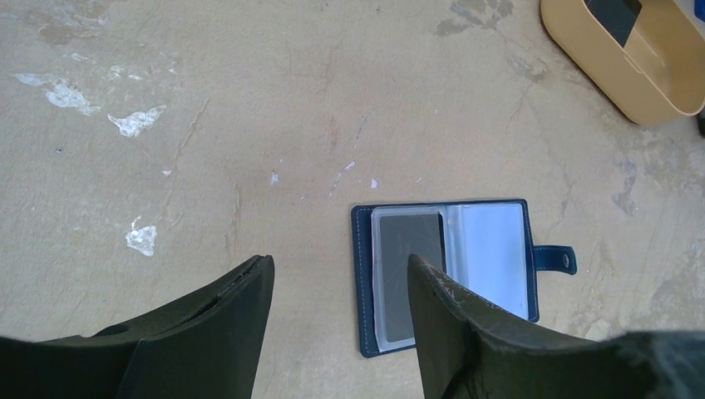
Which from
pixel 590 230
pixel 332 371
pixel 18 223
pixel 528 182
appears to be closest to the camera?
pixel 18 223

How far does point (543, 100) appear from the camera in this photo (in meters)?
0.326

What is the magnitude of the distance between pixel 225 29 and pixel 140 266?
159mm

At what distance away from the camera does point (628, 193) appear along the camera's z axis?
1.162ft

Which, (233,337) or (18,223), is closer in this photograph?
(233,337)

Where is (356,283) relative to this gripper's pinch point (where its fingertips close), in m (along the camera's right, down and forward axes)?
(0.007, 0.031, 0.099)

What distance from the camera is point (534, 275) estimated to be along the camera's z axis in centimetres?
29.6

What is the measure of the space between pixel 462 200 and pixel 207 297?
9.03 inches

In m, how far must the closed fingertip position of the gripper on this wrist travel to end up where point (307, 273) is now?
0.095

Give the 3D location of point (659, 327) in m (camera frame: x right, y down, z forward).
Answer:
(0.301, 0.124, 0.353)

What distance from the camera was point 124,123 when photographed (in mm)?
209

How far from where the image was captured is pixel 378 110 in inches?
10.52

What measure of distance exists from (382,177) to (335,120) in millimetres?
53

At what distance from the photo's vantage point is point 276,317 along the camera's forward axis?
22.8cm

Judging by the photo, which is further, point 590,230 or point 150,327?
point 590,230

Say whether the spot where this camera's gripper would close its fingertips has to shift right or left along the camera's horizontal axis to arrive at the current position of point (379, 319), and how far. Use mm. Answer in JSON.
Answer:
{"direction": "right", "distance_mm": 22}

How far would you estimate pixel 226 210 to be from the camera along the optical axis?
0.224 meters

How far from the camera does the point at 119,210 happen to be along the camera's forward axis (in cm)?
20.4

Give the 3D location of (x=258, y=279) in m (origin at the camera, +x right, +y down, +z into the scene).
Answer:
(-0.034, 0.026, 0.121)

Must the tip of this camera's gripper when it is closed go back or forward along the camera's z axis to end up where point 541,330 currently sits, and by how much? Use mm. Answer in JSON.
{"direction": "back", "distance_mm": 74}

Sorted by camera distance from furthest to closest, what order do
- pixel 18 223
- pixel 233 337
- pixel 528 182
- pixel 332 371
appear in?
1. pixel 528 182
2. pixel 332 371
3. pixel 18 223
4. pixel 233 337

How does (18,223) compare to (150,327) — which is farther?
(18,223)

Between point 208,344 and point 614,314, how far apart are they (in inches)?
14.98

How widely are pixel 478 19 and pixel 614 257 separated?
0.843ft

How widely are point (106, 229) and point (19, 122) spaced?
2.82 inches

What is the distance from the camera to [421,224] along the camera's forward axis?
25.9 cm

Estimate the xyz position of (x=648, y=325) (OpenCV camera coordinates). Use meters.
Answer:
(0.285, 0.120, 0.347)
